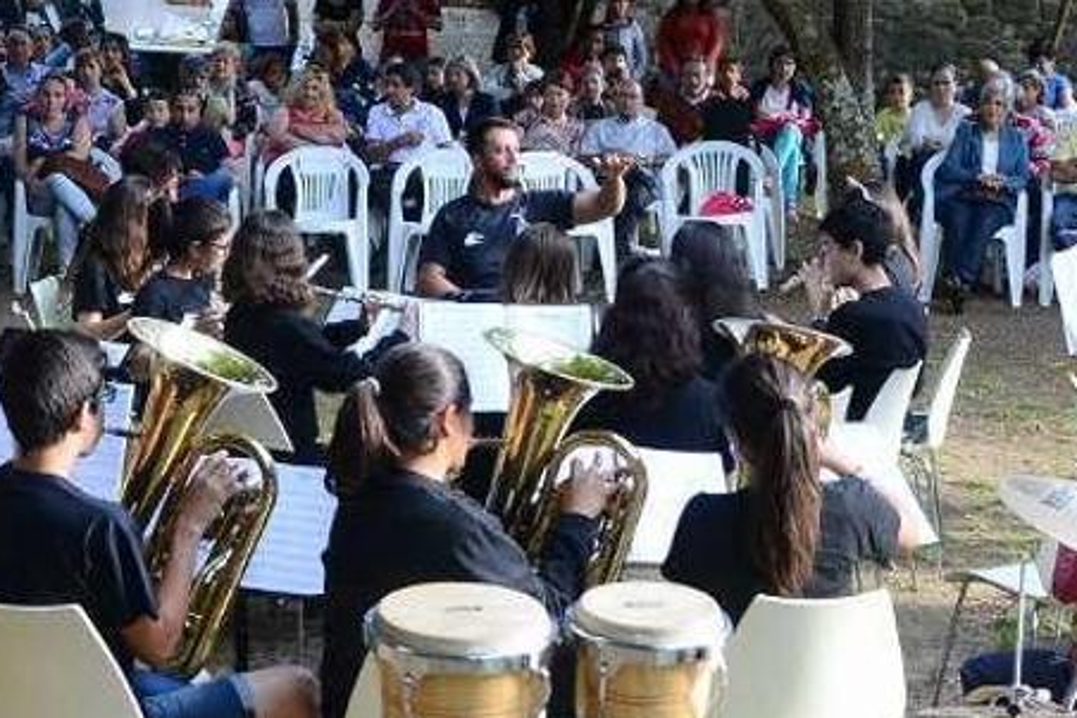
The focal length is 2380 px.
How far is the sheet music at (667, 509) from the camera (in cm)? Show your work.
Endpoints: (659, 450), (659, 566)
Actual size ≈ 27.0 cm
Size in pixels = 566 - 450 = 116 px
Distance from the camera = focal length · actual size / size in pixels = 2380 · 27.0 / 116 = 554.0 cm
